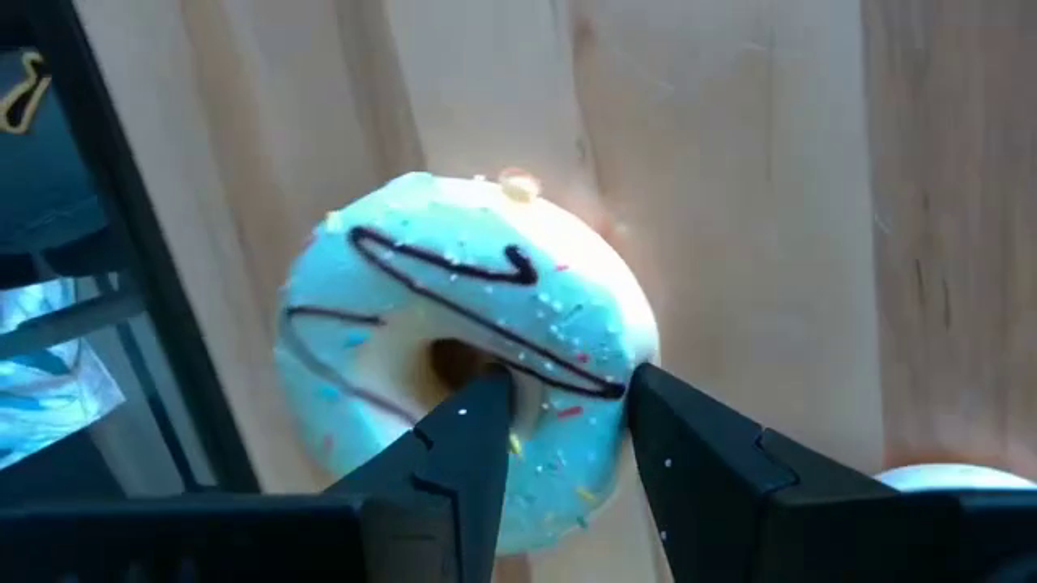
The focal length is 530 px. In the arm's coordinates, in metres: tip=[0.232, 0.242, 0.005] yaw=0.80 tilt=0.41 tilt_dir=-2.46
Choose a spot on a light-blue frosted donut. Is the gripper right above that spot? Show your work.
Light-blue frosted donut: pixel (462, 350)
Where the gripper would land: (578, 383)
Offset right in the image ≈ -0.023 m
Offset up in the image ≈ 0.007 m
Image right, in the arm's axes = (cos(yaw), sin(yaw)) = (cos(0.80), sin(0.80)) = (0.697, 0.717)
Image up, in the arm's axes = (-sin(yaw), cos(yaw)) = (-0.717, 0.697)
Move = offset right × image right + offset up × image up = -0.023 × (0.697, 0.717) + 0.007 × (-0.717, 0.697) = (-0.021, -0.012) m
Goal = tip + move = (0.232, 0.242) + (-0.021, -0.012) = (0.211, 0.230) m
Distance to move = √((-0.021)² + (-0.012)²) = 0.024 m
Lined up (within 0.02 m)? 0.024 ≥ 0.02, so no
